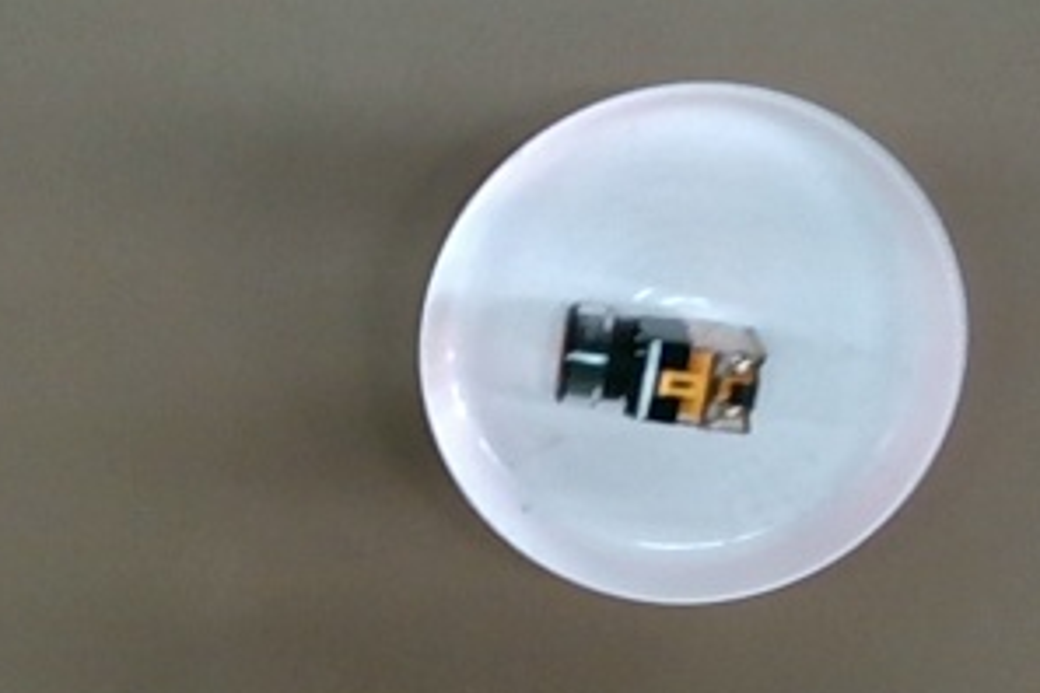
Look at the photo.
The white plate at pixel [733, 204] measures 18.5 cm across.
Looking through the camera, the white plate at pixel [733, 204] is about 46.2 cm away.
